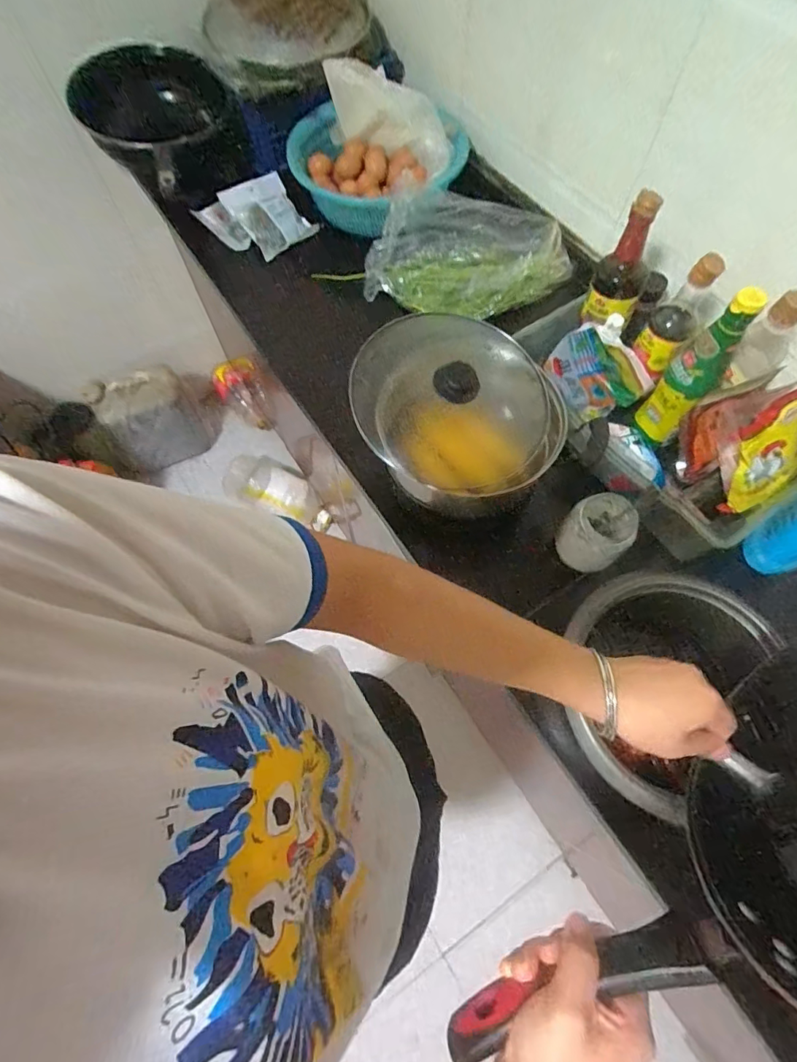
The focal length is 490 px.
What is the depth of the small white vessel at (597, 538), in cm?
63.8
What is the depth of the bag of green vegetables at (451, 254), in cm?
83.8
